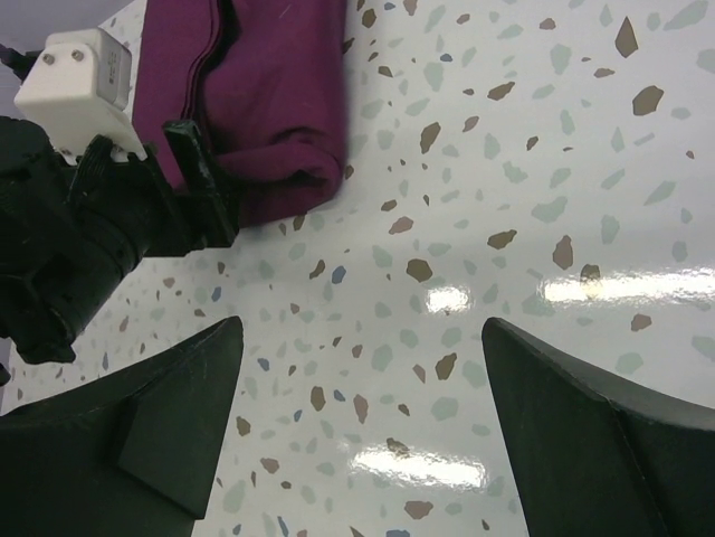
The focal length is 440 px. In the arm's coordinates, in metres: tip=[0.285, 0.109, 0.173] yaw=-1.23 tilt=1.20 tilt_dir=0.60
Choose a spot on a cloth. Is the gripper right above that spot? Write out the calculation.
Cloth: pixel (247, 67)
Where the gripper would land: (499, 354)
Gap right in the picture ≈ -0.178 m
Gap up in the picture ≈ 0.243 m
Picture right, in the arm's axes = (cos(yaw), sin(yaw)) = (cos(-1.23), sin(-1.23)) = (0.334, -0.942)
Picture up, in the arm's axes = (-sin(yaw), cos(yaw)) = (0.942, 0.334)
Move = gap right × picture right + gap up × picture up = -0.178 × (0.334, -0.942) + 0.243 × (0.942, 0.334) = (0.169, 0.249) m
New position = tip + move = (0.285, 0.109) + (0.169, 0.249) = (0.454, 0.358) m
Length of the move = √(0.169² + 0.249²) = 0.301 m
Lined up (within 0.02 m)? 0.301 ≥ 0.02, so no
